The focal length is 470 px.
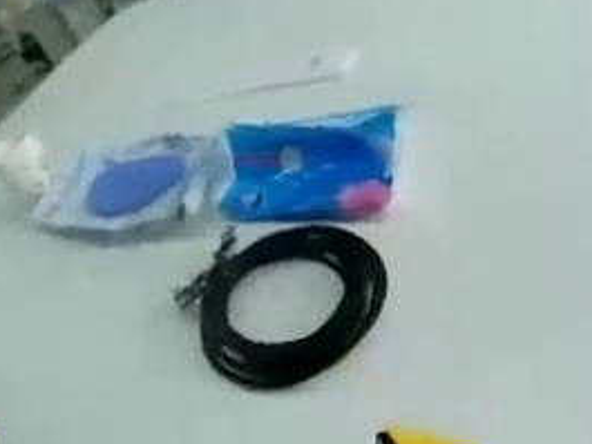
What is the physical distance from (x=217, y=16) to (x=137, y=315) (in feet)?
1.908

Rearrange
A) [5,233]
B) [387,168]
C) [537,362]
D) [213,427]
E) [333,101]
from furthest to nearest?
[5,233]
[333,101]
[387,168]
[213,427]
[537,362]

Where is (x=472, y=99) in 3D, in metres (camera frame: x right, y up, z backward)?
(0.141, 0.093, -0.343)

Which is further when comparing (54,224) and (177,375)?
(54,224)

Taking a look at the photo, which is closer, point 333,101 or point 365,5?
point 333,101

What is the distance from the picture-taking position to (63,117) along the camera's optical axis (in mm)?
673

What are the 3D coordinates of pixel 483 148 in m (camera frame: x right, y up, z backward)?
(0.131, 0.049, -0.305)

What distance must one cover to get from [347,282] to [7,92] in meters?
5.233

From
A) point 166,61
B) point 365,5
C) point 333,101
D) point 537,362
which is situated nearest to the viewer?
point 537,362

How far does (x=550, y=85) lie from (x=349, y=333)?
254 millimetres

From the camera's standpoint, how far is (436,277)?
0.250 m

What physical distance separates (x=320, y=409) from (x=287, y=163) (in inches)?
7.29

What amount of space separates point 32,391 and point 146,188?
0.201 m

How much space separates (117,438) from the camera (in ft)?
0.778

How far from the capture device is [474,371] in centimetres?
20.6

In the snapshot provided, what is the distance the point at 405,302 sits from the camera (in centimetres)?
24.7

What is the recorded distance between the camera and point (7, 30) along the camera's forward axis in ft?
13.604

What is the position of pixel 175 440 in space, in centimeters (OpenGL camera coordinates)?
(-5.9, -11.8, -22.8)

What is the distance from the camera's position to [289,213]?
1.046 ft

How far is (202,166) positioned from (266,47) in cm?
23.3

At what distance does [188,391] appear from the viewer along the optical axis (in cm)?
24.9

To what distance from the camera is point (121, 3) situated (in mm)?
2871

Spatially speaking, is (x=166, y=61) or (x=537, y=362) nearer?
(x=537, y=362)
